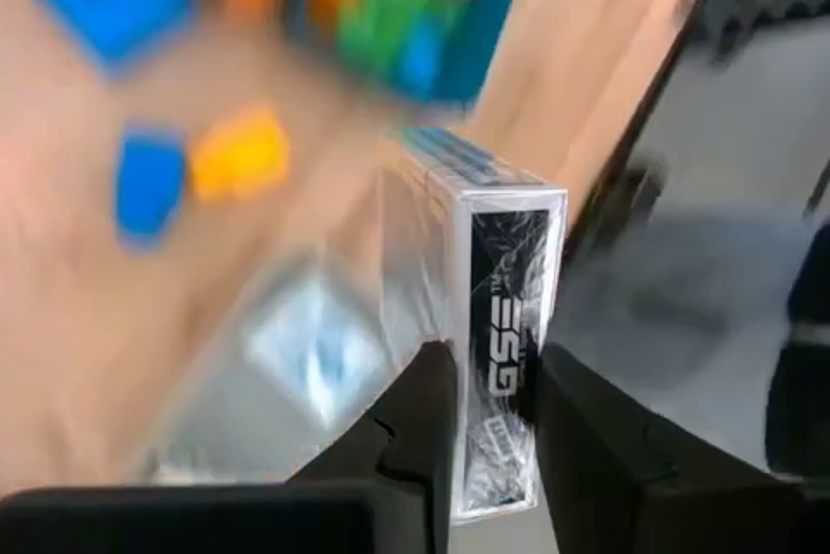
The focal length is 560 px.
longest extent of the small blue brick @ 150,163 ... 67 millimeters
